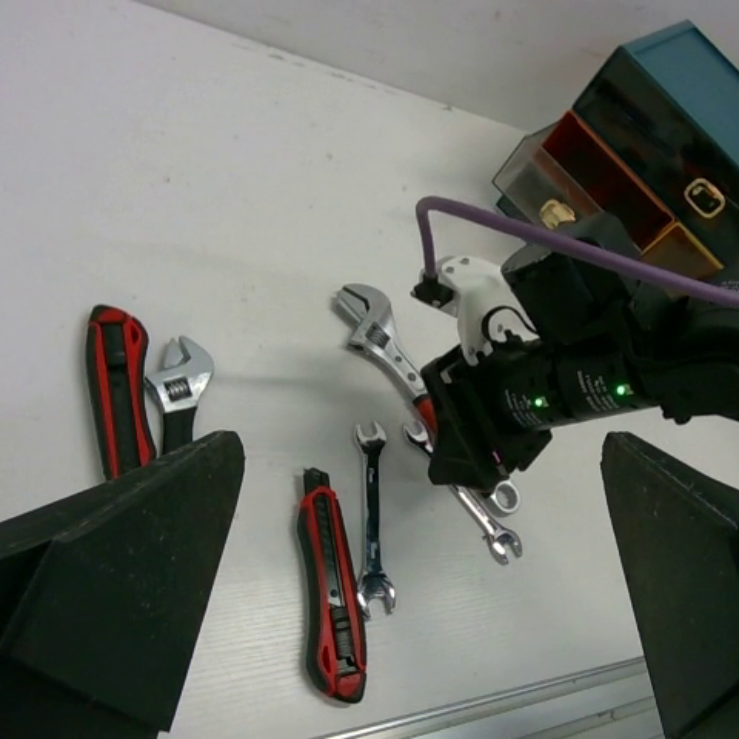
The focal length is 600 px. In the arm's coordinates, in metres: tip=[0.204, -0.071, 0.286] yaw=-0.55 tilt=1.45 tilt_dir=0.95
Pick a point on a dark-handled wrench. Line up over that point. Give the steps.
Dark-handled wrench: at (179, 385)
Spot straight below the gripper: (213, 627)
Error right in the picture ≈ -0.055 m
Error up in the picture ≈ 0.158 m
Picture right, in the arm's axes = (cos(yaw), sin(yaw)) = (cos(-0.55), sin(-0.55)) = (0.853, -0.523)
Picture up, in the arm's axes = (-sin(yaw), cos(yaw)) = (0.523, 0.853)
Move = error right * picture right + error up * picture up = -0.055 * (0.853, -0.523) + 0.158 * (0.523, 0.853) = (0.036, 0.164) m
Target = tip + move = (0.204, -0.071) + (0.036, 0.164) = (0.240, 0.093) m
Length of the move = sqrt(0.036^2 + 0.164^2) = 0.168 m
Lined up to begin with (within 0.02 m)? 0.168 >= 0.02, so no
